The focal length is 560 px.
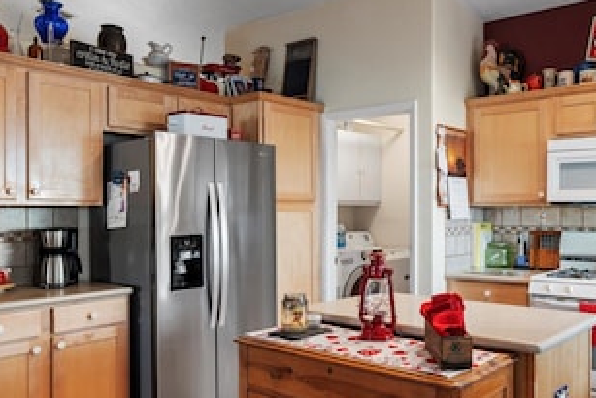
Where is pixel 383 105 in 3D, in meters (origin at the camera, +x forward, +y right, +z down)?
(3.98, 0.63, -0.66)

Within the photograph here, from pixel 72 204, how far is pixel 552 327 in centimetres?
277

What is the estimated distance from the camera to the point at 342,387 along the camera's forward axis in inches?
70.1

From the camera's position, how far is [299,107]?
13.9ft

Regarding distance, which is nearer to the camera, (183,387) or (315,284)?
(183,387)

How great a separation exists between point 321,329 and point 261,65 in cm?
307

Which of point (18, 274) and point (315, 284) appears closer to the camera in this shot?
point (18, 274)

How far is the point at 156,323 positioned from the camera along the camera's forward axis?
3.27 meters

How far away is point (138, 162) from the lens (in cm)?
337

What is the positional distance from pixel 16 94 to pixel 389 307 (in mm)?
2424

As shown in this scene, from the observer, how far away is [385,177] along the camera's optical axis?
6.20 meters

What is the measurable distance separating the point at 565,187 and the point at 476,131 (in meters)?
0.80

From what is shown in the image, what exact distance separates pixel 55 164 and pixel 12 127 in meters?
0.29

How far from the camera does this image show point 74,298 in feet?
10.3

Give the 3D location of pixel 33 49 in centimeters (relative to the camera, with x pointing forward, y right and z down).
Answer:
(344, -150, -85)

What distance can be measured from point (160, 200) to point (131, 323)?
29.9 inches

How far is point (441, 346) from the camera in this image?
1636mm

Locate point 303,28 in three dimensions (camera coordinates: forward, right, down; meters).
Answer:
(4.52, 0.07, -1.35)

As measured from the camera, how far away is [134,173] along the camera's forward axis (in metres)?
3.39

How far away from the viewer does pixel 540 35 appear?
4.14m
